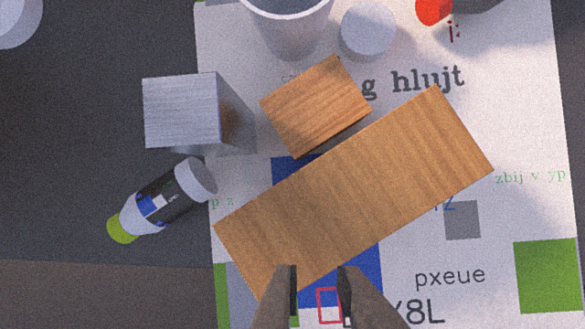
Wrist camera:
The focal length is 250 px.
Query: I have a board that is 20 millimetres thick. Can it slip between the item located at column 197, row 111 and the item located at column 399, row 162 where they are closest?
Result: yep
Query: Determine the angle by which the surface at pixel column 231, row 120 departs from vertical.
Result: around 0 deg
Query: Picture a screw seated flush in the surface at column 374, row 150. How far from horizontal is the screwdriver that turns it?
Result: around 90 deg
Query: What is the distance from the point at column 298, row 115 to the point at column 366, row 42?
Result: around 104 millimetres
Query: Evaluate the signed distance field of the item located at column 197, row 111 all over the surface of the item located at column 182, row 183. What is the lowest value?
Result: around 11 millimetres
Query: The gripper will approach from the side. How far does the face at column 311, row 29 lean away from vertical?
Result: around 8 deg
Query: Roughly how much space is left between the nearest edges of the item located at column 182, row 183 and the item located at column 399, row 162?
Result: around 27 millimetres
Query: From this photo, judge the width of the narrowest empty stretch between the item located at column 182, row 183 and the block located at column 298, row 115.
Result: around 81 millimetres
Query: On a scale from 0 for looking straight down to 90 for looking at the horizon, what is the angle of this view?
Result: around 3 deg
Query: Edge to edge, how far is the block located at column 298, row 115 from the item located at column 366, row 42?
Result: around 25 millimetres
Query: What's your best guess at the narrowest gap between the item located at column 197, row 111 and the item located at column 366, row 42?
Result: around 110 millimetres
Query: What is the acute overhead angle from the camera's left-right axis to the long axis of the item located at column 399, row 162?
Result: around 32 deg
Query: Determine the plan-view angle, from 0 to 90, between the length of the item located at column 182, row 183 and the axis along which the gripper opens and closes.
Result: around 34 deg
